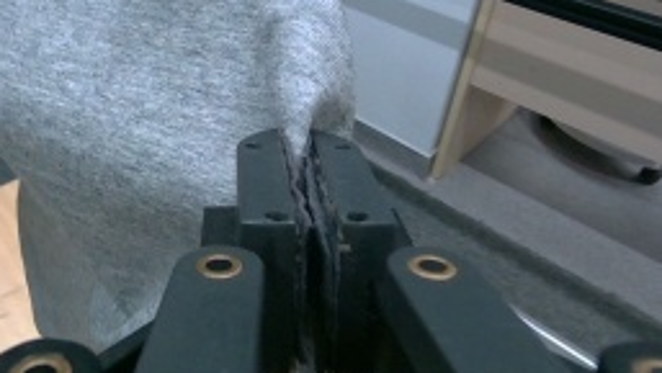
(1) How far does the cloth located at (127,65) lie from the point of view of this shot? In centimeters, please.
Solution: It's 11.4 cm away.
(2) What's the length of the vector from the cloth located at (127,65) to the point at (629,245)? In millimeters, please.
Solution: 1664 mm or so.
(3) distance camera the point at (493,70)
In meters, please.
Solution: Depth: 1.434 m.
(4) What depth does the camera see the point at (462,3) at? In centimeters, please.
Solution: Approximately 135.7 cm.
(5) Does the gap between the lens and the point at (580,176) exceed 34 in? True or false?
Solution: true
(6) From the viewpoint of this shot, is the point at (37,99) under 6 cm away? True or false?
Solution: false
